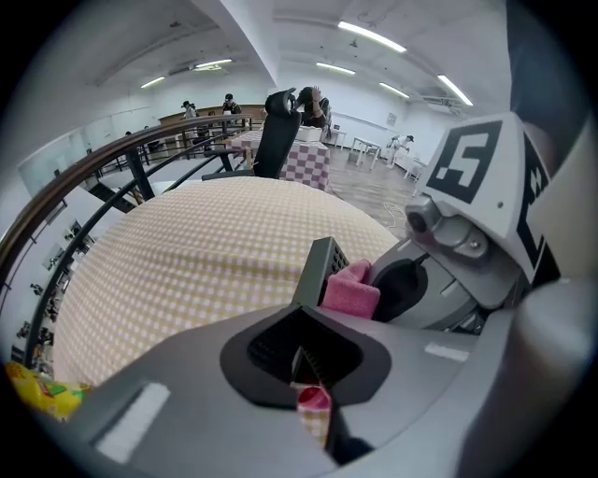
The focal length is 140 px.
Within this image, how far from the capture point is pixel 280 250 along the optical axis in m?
0.29

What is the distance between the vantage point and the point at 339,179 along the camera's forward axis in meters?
2.67

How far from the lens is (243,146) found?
108.1 centimetres

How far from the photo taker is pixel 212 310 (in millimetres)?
188

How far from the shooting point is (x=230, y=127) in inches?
96.36

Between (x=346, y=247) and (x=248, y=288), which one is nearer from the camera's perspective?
(x=248, y=288)

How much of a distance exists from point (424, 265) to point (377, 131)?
7087mm

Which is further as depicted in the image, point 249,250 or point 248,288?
point 249,250

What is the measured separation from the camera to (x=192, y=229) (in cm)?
29.7

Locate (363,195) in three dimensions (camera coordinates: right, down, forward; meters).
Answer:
(1.142, -0.704, 2.328)

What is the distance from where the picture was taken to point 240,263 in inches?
9.85

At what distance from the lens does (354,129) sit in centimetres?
483.8

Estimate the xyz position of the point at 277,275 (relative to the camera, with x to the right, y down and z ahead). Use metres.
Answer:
(-0.038, 0.074, 0.248)

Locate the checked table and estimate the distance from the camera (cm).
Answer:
(206, 243), 27.5 cm

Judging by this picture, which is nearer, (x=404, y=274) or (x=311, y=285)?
(x=404, y=274)

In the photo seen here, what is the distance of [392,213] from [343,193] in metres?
0.90

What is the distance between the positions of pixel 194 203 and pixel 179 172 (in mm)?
3161

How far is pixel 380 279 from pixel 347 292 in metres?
0.04
